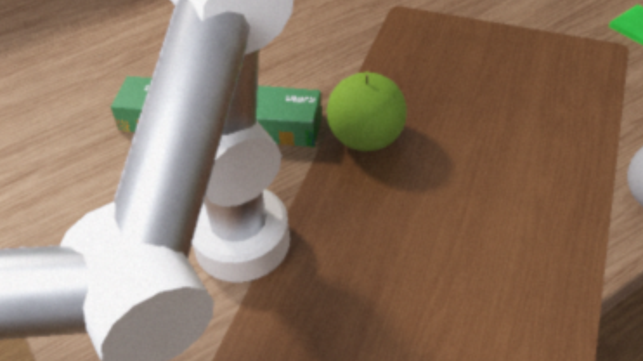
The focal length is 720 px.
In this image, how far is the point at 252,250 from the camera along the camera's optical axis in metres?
0.58

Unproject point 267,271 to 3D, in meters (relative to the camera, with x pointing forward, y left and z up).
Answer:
(0.597, 0.044, -0.075)

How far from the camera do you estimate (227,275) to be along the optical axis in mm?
589

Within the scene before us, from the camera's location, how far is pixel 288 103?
69.3cm

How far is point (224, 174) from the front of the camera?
50.5cm

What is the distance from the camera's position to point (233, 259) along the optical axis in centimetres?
57.5

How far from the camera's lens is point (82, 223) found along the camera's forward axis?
0.39m

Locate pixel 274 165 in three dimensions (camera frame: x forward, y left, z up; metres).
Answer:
(0.528, 0.034, 0.011)

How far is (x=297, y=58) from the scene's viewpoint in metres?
0.79

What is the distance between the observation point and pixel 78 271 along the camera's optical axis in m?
0.37

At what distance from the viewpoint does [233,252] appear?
0.58m

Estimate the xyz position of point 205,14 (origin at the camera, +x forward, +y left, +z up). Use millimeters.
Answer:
(410, 67, 95)
